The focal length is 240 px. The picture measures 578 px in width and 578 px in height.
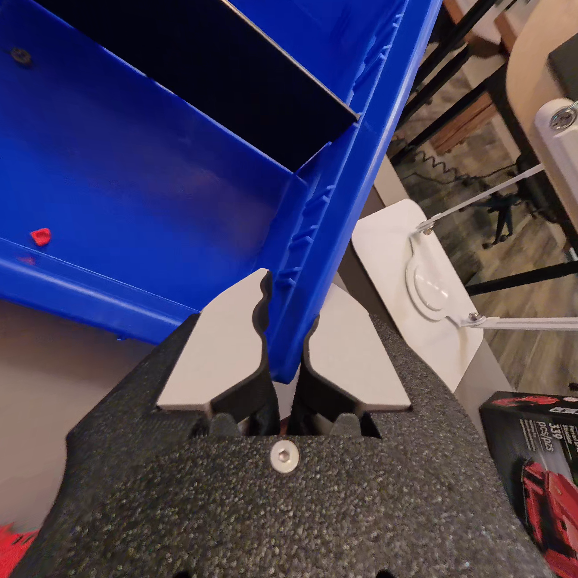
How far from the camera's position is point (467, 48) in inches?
44.47

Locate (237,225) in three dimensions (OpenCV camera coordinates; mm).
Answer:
(-38, -47, 179)

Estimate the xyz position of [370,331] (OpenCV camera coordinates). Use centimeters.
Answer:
(2.9, 1.5, 8.7)

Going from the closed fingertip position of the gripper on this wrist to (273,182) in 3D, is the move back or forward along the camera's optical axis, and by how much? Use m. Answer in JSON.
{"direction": "forward", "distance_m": 0.045}

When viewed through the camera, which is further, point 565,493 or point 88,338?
point 565,493

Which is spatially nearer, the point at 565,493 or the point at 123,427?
the point at 123,427

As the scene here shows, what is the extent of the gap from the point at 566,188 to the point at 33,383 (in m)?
0.344

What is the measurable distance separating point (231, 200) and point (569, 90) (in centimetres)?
22.8

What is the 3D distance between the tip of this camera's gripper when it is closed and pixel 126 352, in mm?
107

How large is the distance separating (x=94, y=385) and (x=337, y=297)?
0.466 ft

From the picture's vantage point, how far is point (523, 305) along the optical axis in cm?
214.9

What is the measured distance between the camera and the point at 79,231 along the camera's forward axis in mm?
144

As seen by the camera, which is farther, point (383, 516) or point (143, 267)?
point (143, 267)

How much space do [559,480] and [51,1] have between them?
535 millimetres

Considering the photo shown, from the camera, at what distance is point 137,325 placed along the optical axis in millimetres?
117

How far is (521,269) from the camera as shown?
231.5 centimetres

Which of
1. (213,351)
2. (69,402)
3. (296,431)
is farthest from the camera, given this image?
(296,431)

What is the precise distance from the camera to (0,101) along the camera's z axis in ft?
0.443

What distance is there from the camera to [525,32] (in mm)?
160

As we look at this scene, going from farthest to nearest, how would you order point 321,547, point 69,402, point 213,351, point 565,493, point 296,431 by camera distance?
1. point 565,493
2. point 296,431
3. point 69,402
4. point 213,351
5. point 321,547

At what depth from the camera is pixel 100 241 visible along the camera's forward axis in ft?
0.484

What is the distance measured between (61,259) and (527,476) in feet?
1.495

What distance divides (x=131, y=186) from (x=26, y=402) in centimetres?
13.1

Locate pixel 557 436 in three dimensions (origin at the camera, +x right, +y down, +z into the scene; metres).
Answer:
(0.268, 0.148, 0.242)

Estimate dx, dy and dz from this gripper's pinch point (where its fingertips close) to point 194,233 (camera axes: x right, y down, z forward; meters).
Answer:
(-0.064, -0.030, 0.025)

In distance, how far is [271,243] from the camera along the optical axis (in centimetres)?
17.3

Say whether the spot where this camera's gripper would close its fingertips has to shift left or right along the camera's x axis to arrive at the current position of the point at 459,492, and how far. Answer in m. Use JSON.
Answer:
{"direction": "right", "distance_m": 0.035}
